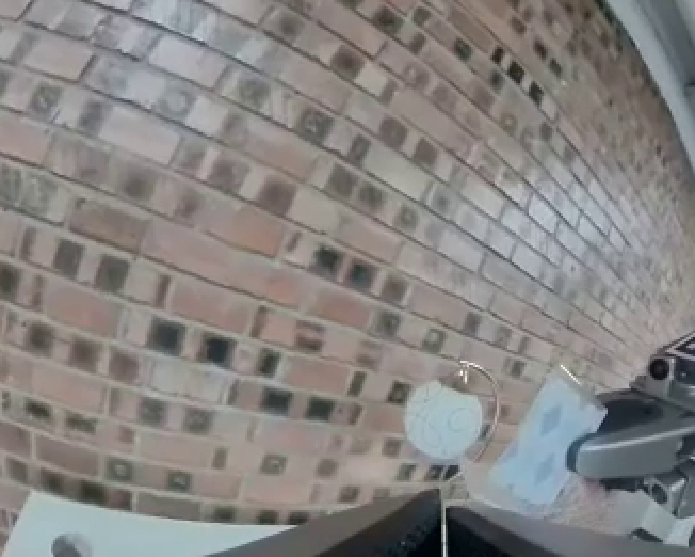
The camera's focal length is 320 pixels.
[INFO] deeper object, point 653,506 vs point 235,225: point 653,506
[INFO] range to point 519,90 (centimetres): 60.7
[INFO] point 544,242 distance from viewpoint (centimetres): 67.5
